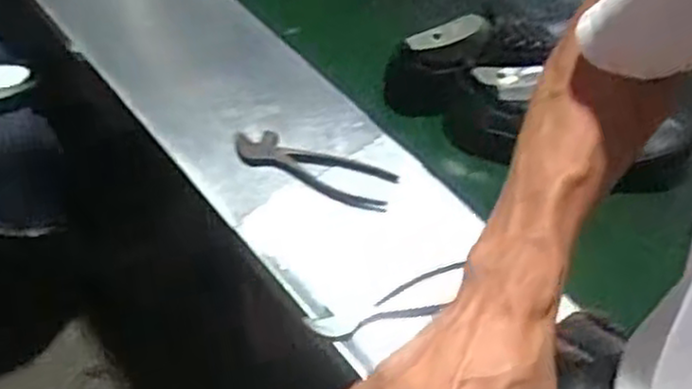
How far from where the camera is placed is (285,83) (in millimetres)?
964

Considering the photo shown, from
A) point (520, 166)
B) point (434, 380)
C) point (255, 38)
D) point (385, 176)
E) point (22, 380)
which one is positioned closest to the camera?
point (434, 380)

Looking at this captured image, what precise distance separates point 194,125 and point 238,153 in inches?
2.73

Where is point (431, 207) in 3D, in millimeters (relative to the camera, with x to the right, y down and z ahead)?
(97, 15, 858)

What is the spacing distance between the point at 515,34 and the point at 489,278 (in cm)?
57.7

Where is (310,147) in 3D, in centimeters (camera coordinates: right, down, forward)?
(-4.2, -5.7, 90.1)

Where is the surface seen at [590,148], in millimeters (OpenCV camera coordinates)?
(147, -28, 456)

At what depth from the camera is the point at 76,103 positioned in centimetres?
122.3

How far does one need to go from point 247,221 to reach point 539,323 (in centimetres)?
46.4

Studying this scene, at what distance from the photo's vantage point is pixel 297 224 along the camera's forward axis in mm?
843

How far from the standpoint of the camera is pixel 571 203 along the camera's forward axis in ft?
1.468

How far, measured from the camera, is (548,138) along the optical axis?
471 millimetres

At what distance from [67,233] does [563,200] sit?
1000 millimetres

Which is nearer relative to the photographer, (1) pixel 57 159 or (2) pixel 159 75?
(2) pixel 159 75

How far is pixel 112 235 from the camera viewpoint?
1296mm

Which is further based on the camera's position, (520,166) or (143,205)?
(143,205)

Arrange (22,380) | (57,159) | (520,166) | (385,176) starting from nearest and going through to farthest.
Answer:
1. (520,166)
2. (385,176)
3. (57,159)
4. (22,380)

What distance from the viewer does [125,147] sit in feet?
4.231

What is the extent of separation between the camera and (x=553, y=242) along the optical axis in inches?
17.23

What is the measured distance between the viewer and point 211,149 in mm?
882

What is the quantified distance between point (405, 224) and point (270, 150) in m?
0.182

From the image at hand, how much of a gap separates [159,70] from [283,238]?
0.363 m

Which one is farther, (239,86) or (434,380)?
(239,86)
